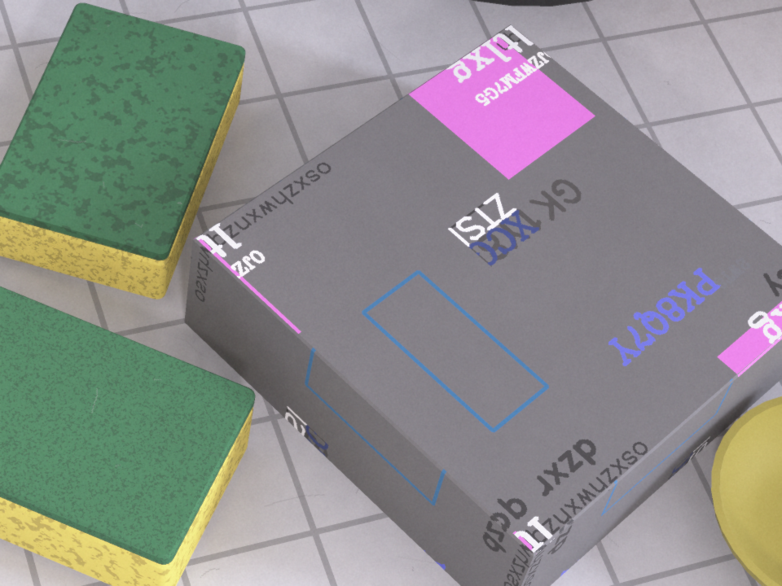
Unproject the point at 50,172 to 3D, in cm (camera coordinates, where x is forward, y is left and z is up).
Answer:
(72.2, 12.2, 4.3)

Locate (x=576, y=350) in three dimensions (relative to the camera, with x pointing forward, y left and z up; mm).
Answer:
(683, -63, -19)

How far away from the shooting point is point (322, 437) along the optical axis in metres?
0.699

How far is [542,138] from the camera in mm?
736

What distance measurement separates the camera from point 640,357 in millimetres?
685

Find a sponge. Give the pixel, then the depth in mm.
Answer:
(117, 150), 732 mm

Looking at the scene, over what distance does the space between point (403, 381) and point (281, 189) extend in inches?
3.44

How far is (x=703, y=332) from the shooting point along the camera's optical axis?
27.37 inches

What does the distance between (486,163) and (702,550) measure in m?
0.157

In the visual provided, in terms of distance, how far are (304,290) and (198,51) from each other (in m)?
0.130

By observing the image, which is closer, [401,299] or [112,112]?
[401,299]

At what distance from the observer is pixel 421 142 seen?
2.385 feet

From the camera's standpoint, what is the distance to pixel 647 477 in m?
0.687

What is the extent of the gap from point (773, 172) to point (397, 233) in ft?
0.620

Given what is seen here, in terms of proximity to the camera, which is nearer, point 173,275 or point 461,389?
point 461,389

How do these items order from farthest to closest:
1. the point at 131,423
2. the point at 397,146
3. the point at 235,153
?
the point at 235,153 → the point at 397,146 → the point at 131,423

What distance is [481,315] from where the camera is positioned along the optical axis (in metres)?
0.686

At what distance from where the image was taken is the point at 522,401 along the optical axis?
668mm
